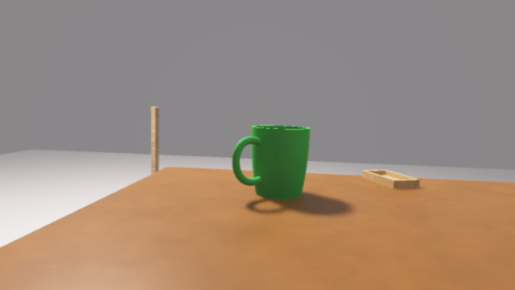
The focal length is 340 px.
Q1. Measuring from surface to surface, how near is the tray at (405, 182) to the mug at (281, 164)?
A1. 15.0 cm

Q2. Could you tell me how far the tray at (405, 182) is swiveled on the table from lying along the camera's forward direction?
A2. 16°

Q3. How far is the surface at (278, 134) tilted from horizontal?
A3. 90°

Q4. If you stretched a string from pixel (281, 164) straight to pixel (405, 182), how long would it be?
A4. 22.5 cm

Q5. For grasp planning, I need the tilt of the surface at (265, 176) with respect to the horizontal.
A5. 84°

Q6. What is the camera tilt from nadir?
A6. 84°

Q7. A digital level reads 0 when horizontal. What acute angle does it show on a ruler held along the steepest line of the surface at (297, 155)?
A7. 87°

